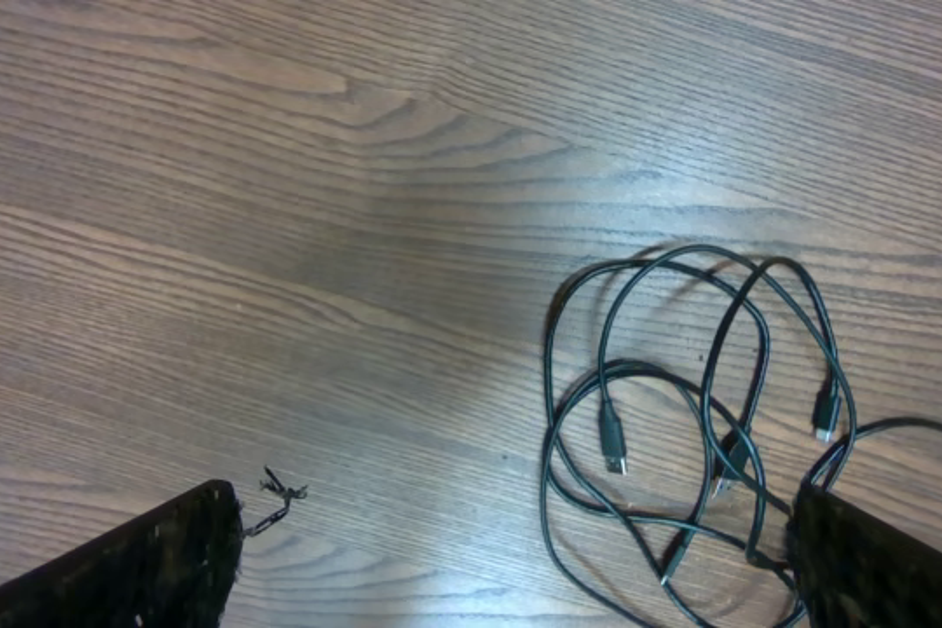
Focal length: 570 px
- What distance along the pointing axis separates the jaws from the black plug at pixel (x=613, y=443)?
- around 213 mm
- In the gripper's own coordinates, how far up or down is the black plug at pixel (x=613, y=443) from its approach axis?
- down 157 mm
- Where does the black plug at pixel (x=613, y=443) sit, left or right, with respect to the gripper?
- right
